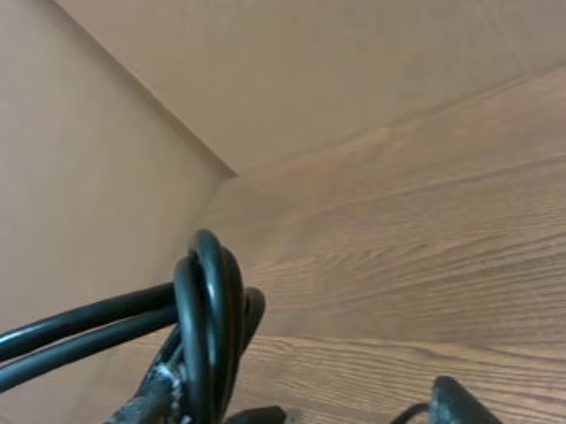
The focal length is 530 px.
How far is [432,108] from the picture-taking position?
744 millimetres

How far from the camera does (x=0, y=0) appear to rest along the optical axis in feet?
3.16

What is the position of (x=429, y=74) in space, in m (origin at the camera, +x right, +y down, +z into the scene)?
(0.203, -0.189, 0.706)

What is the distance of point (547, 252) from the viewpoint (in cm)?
44.5

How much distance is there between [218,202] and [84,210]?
10.29 inches

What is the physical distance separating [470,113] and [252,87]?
15.25 inches

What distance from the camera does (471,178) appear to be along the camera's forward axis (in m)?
0.58

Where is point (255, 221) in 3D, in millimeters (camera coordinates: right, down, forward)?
(-46, 17, 929)

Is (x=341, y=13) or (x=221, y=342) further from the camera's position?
(x=341, y=13)

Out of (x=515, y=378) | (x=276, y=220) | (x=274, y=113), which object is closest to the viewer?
(x=515, y=378)

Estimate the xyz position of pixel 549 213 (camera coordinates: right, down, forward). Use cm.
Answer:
(24.9, 0.2, 47.1)

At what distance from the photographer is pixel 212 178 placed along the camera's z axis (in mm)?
1186

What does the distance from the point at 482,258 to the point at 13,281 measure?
30.53 inches

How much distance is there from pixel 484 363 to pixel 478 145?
28.9 cm

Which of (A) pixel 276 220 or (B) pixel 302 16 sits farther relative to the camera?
(A) pixel 276 220

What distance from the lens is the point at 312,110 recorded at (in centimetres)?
87.5

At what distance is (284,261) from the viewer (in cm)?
76.1

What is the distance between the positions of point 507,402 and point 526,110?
352mm

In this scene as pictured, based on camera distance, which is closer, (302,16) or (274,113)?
(302,16)

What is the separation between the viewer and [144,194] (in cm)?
108.5

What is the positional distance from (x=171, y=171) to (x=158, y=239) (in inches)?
5.78

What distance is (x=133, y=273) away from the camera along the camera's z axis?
1.05 metres

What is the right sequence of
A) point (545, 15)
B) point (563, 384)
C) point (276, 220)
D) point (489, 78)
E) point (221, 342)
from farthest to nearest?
point (276, 220)
point (489, 78)
point (545, 15)
point (563, 384)
point (221, 342)
